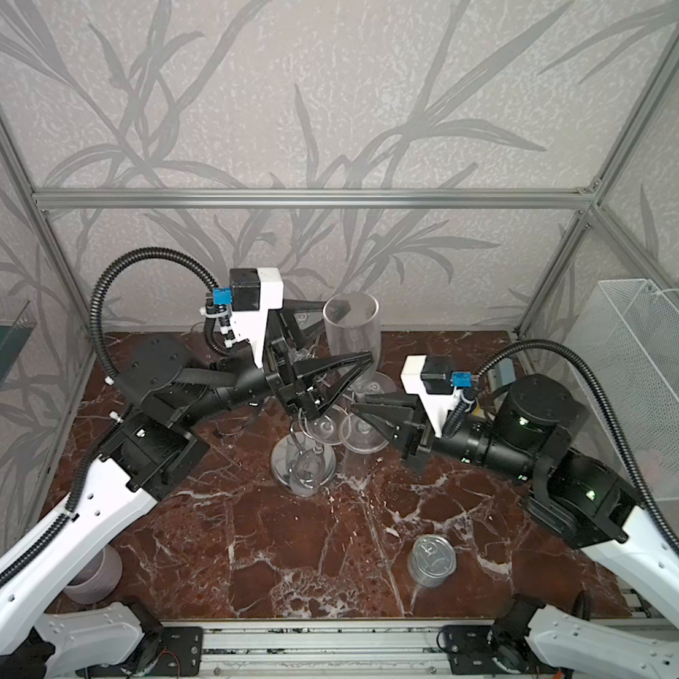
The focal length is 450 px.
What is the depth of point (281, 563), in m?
0.846
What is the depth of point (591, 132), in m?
0.883
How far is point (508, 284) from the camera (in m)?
1.175
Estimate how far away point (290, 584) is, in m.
0.825
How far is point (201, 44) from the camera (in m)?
0.772
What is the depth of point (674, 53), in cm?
75.9
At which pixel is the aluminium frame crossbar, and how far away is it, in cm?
(42, 199), 95.9 cm
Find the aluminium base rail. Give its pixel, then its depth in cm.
(306, 671), 74.2 cm
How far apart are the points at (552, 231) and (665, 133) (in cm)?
27.0
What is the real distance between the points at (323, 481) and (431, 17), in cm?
85.5
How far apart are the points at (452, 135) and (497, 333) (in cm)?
56.3
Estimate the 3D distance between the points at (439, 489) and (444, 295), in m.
0.530
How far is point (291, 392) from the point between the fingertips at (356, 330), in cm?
9.9
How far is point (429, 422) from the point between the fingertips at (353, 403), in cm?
10.4
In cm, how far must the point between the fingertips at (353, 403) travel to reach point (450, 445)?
12.2
